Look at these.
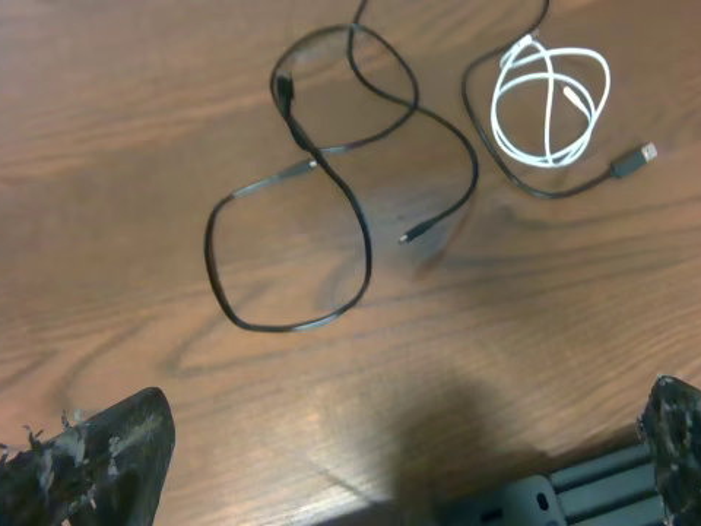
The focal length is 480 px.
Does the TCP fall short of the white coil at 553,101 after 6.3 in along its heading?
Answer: yes
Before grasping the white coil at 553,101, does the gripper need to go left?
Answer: no
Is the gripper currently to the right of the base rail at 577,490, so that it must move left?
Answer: no
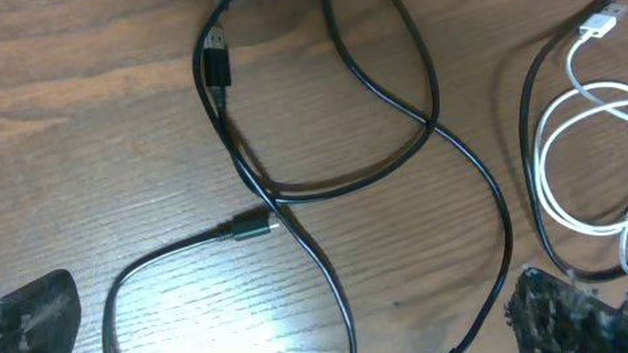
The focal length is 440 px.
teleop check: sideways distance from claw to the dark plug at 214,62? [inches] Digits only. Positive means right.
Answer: -1.7
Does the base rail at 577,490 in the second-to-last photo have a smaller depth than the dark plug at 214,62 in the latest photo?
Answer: no
